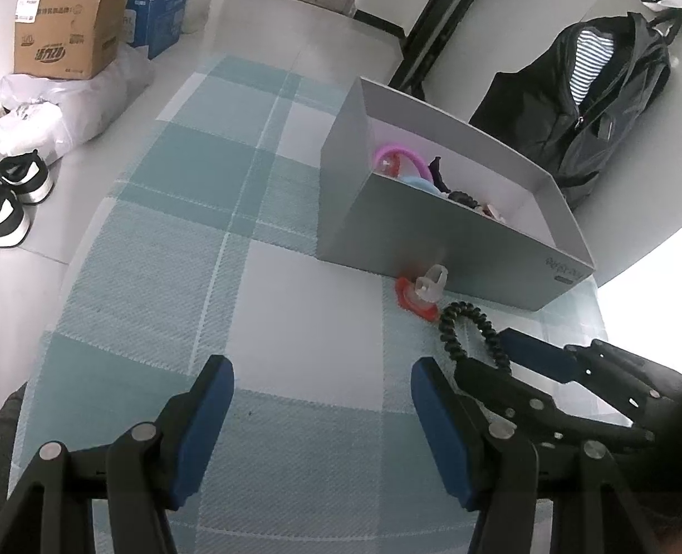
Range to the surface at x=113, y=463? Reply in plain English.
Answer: The depth is 5.6 cm.
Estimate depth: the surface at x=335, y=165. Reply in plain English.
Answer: Around 18.4 cm.
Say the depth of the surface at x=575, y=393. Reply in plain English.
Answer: I'd say 21.0 cm.
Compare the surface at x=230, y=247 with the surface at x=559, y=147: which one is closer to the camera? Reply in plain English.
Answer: The surface at x=230, y=247 is closer.
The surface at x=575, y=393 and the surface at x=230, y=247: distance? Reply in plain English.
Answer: ~26.4 cm
